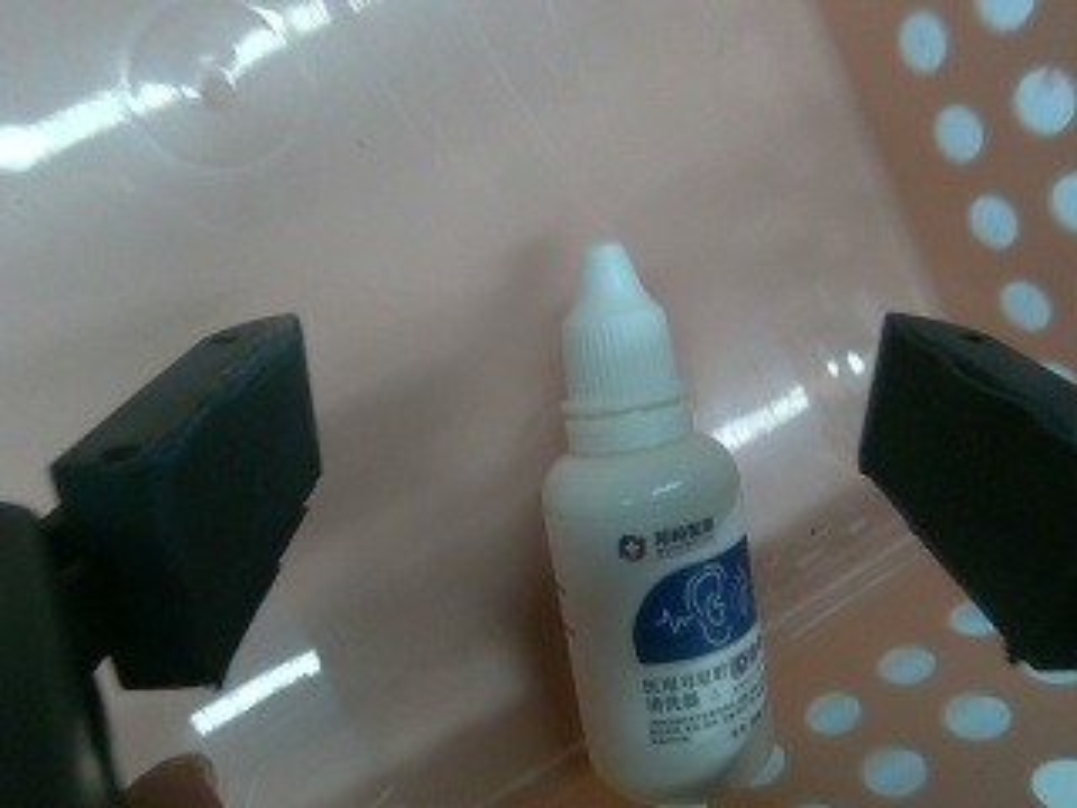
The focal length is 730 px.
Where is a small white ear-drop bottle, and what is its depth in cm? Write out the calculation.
Pixel: (657, 563)
Edges: (551, 539), (741, 512)
Size in pixels = √((741 - 551)² + (539 - 512)²) = 192 px
Real size ≈ 2.8 cm
Distance = focal length × real size / size in pixels = 730 × 2.8 / 192 = 10.6 cm
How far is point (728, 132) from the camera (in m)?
0.128
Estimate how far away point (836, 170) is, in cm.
13.2
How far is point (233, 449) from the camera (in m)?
0.078
